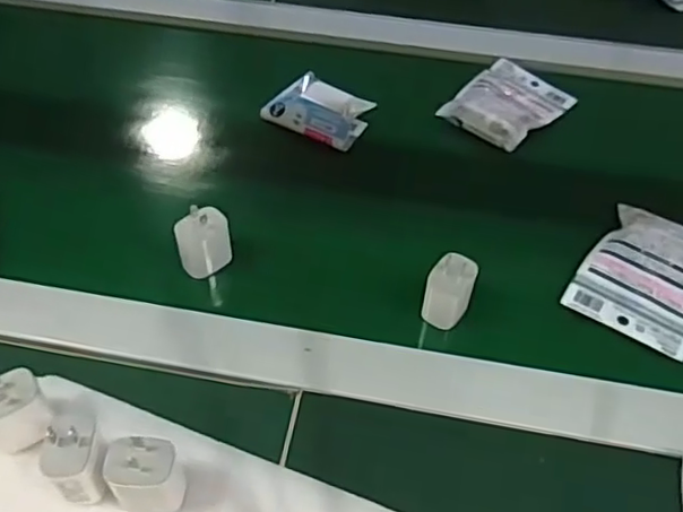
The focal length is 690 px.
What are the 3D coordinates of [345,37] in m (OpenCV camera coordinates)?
(0.005, -0.279, 0.875)

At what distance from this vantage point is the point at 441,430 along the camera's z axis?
48.9cm

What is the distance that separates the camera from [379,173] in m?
0.883

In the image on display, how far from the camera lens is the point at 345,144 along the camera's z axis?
0.676 m

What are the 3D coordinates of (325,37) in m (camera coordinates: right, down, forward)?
(-0.021, -0.279, 0.873)

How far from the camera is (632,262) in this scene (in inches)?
22.66

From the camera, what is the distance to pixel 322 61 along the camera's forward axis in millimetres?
891

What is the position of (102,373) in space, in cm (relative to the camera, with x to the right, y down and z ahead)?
(-17.5, 8.5, 50.1)

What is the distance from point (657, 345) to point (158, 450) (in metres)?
0.377

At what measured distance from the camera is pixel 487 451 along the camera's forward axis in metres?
0.481

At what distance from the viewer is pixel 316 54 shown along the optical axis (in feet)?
2.930

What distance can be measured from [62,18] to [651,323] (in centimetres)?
91.0

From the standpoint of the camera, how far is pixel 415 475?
1.554 feet

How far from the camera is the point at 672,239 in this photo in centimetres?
57.5
